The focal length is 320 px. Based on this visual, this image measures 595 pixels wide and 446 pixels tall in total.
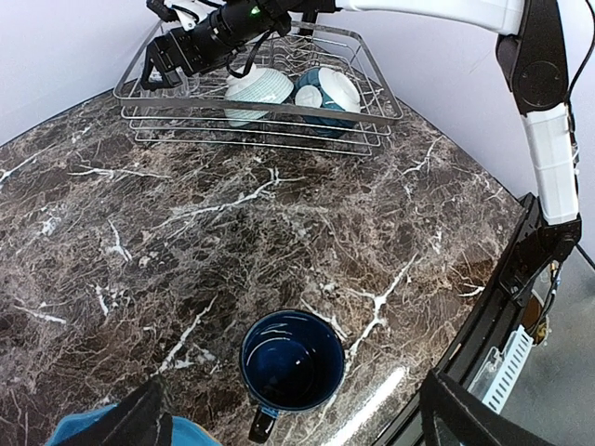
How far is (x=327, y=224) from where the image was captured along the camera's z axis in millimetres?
428

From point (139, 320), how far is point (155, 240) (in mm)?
102

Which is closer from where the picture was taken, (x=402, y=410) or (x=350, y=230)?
(x=402, y=410)

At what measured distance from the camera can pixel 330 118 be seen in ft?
1.352

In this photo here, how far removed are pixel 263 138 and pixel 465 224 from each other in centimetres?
36.2

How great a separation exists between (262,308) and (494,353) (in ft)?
1.065

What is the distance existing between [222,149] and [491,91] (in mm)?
556

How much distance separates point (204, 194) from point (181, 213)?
0.042 m

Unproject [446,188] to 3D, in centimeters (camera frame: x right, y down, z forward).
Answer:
(27.9, -6.4, 51.9)

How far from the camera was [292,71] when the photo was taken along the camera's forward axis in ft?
2.087

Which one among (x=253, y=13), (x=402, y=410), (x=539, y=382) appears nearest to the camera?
(x=253, y=13)

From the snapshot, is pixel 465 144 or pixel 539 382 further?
pixel 465 144

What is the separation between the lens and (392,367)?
1.094ft

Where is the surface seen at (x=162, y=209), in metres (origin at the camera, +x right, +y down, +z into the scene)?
(-0.167, -0.019, 0.396)

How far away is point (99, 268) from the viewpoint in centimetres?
33.6

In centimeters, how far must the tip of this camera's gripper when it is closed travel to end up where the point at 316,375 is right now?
23.3

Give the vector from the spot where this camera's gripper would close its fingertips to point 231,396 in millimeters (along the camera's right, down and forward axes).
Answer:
(-62, 122, 198)

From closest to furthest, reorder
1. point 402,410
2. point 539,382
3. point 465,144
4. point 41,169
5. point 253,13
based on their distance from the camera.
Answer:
point 253,13
point 402,410
point 539,382
point 41,169
point 465,144

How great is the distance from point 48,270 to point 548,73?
588 millimetres

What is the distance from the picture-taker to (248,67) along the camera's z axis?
40.0 cm

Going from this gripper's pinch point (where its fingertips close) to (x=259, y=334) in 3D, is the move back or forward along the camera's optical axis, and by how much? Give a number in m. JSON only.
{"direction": "forward", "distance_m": 0.189}

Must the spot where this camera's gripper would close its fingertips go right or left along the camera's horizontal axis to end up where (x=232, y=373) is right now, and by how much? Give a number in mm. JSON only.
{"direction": "left", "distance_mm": 61}

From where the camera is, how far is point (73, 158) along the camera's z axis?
415 mm

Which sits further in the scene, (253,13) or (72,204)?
(72,204)

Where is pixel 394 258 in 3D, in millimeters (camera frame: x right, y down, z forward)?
(143, 47, 417)

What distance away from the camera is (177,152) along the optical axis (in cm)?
45.3

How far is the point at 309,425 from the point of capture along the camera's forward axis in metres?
0.286
